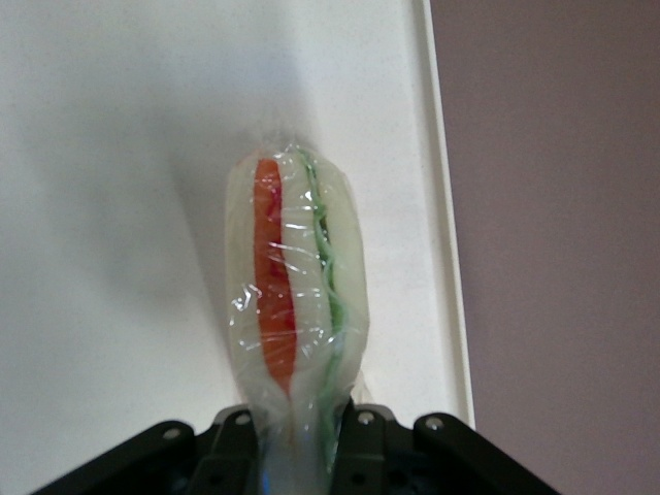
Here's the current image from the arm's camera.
What depth does the camera see pixel x=633, y=195 at? Roughly is fine. Answer: 22 cm
Which is more close to camera, pixel x=458, y=108 or the sandwich located at x=298, y=290? Answer: the sandwich located at x=298, y=290
How far is pixel x=510, y=15 from me, looking through this camera? Roughly is fine. Answer: 19 cm
Would you say pixel x=260, y=300 or pixel x=503, y=306 is farther from the camera? Answer: pixel x=503, y=306
distance the sandwich located at x=298, y=290 and pixel x=458, y=108
Roughly is fine. Answer: 13 cm
Of pixel x=133, y=104 and pixel x=311, y=227, which one is farther from the camera? Answer: pixel x=133, y=104
how far between pixel x=260, y=300 and pixel x=633, y=195
Roughly is fine. Answer: 21 cm
From pixel x=133, y=104, how far is pixel x=503, y=306? Roughly is fine. Answer: 21 cm
